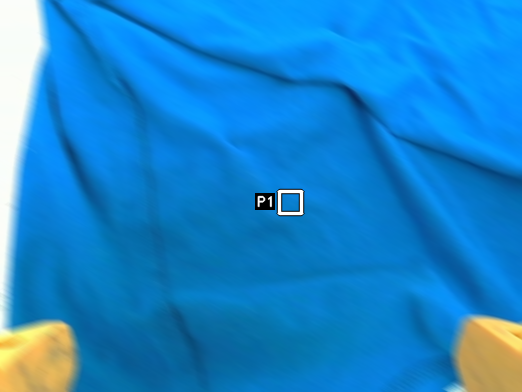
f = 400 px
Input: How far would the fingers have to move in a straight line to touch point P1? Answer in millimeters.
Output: My estimate: 138 millimetres.
